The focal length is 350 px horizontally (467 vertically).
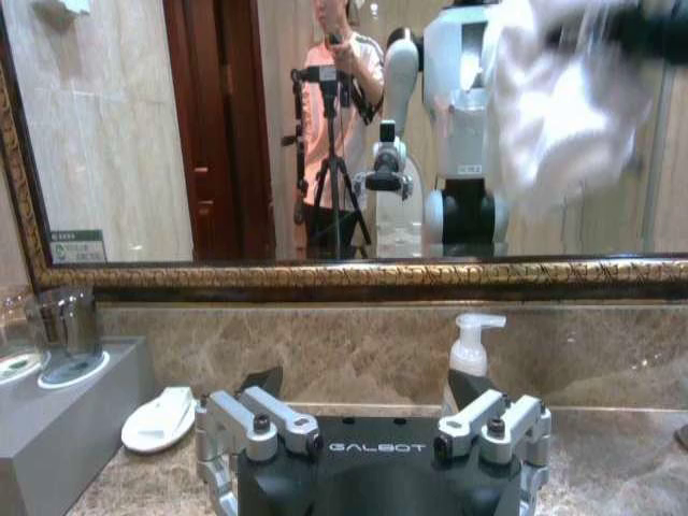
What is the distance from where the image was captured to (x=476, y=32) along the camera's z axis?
36.86 inches

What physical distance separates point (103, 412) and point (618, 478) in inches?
24.38

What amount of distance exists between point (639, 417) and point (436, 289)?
0.974 feet

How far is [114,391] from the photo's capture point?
1.518 ft

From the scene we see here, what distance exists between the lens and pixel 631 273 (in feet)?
1.423

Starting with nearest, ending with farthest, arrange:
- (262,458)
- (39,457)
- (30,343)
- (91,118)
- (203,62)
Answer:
1. (262,458)
2. (39,457)
3. (30,343)
4. (91,118)
5. (203,62)

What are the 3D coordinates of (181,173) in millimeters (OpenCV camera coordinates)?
(-511, -208, 1067)

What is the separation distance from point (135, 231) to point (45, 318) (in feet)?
1.540

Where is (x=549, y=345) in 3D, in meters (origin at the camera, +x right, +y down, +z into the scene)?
(0.274, 0.083, 0.468)

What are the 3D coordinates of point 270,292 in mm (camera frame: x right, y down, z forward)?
(-110, 31, 499)

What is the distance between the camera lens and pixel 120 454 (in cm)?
45.8

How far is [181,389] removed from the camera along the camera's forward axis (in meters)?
0.509

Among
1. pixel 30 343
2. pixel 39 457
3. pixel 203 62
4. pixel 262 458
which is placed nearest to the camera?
pixel 262 458

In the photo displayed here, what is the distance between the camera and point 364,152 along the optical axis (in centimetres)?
147.5

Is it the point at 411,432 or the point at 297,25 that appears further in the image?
the point at 297,25

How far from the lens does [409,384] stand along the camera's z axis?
1.637 feet

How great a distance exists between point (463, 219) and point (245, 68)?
1.235 m

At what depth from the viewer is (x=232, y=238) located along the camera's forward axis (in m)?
1.835

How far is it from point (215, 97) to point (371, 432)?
182.7 cm

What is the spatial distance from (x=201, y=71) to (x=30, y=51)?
3.727 ft

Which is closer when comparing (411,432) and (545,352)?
(411,432)

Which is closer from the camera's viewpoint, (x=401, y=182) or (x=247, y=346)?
(x=247, y=346)

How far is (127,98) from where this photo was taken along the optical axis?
2.793ft
